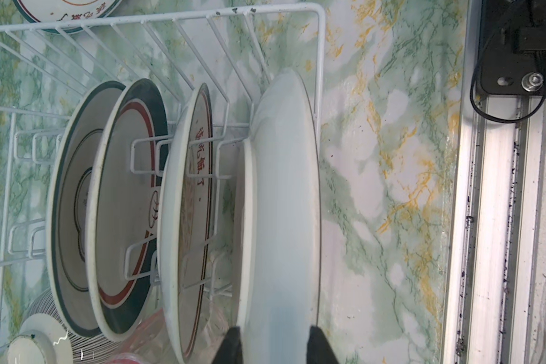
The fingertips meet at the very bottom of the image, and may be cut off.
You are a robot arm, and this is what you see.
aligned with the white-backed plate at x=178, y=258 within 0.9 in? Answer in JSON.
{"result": false}
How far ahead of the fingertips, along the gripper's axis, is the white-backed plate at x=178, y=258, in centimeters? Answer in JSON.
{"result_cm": 5.2}
